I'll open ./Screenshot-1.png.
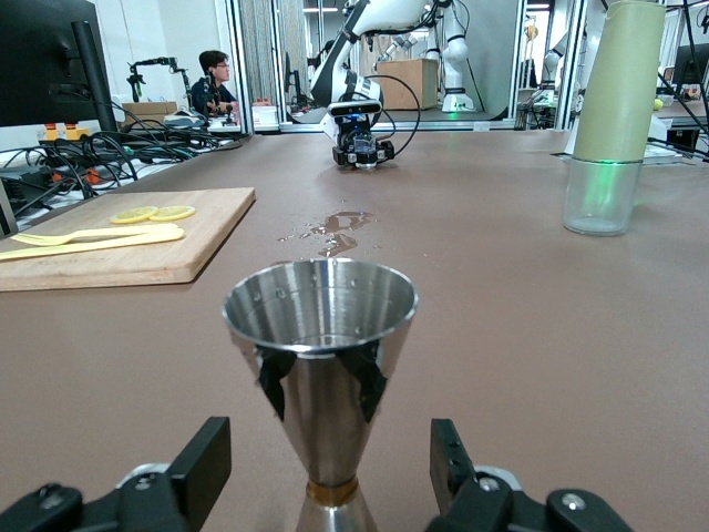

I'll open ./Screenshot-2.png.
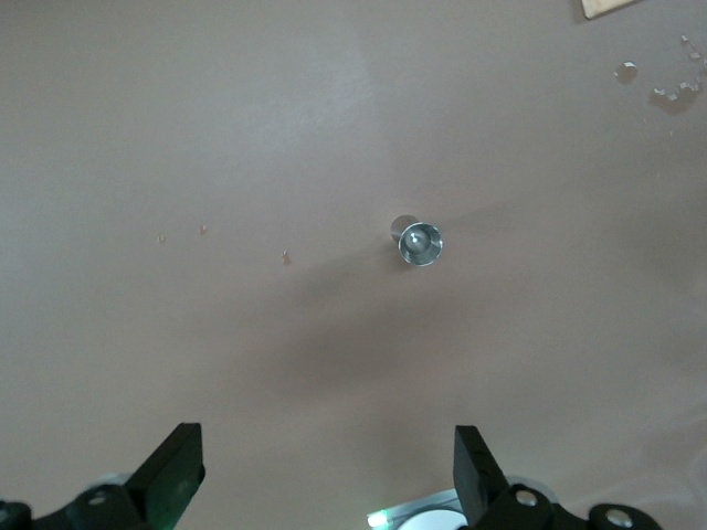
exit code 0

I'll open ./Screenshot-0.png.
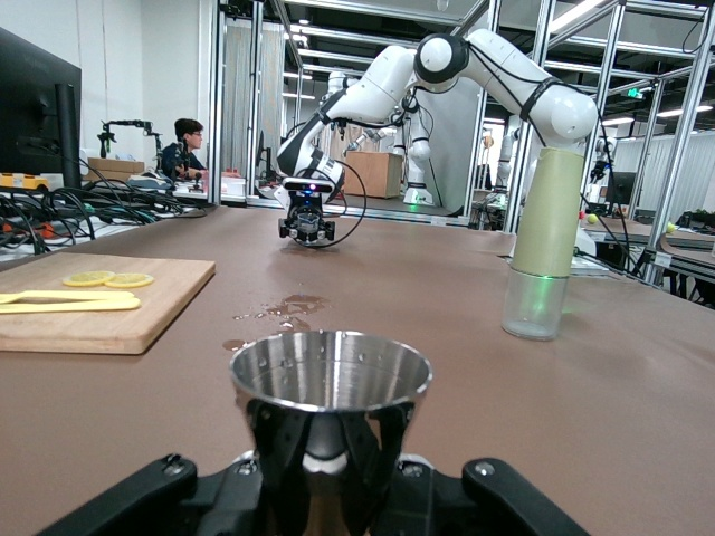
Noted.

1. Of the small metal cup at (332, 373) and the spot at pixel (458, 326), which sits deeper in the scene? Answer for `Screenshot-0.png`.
The spot at pixel (458, 326).
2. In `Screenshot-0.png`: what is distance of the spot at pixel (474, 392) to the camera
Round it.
Roughly 39 centimeters.
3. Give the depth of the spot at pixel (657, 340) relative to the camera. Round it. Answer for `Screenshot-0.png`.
Roughly 59 centimeters.
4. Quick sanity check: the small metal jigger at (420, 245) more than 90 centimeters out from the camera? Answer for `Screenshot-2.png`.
No.
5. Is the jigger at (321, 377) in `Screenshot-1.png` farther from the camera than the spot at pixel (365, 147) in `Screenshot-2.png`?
No.
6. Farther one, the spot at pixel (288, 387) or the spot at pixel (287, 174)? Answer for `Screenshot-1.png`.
The spot at pixel (287, 174).
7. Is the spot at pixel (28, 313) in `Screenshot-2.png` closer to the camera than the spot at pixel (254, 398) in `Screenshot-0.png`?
No.
